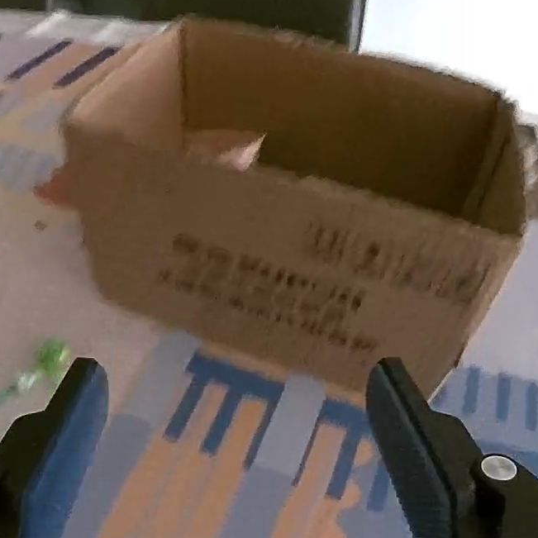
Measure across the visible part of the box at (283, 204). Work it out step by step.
True size: about 20.2 cm
Opposite edges: (233, 348), (339, 48)
Apparent size = sqrt((339 - 233)^2 + (348 - 48)^2) = 318 px
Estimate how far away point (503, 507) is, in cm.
6.3
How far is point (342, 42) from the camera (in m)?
0.73
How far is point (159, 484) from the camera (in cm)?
25.2
